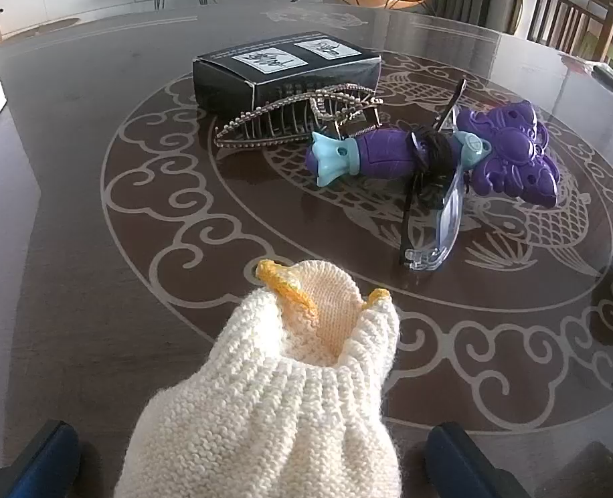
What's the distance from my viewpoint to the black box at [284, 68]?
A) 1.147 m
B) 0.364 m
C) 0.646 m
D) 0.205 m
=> D) 0.205 m
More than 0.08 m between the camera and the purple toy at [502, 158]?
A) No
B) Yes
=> B) Yes
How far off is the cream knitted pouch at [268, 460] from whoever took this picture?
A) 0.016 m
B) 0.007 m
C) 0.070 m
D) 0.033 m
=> C) 0.070 m
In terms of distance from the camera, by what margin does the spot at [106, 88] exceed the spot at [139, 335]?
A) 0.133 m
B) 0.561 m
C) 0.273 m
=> A) 0.133 m
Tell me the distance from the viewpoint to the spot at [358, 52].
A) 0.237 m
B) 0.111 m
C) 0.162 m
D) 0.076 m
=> A) 0.237 m
